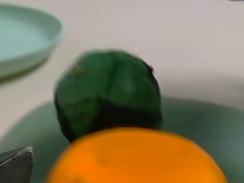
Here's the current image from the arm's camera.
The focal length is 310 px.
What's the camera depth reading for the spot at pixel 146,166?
8.7 cm.
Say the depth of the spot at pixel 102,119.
13.4 cm.
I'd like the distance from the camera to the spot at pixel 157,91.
14.6 cm.
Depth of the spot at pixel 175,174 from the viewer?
8.6 cm.
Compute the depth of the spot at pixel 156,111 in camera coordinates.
14.3 cm.
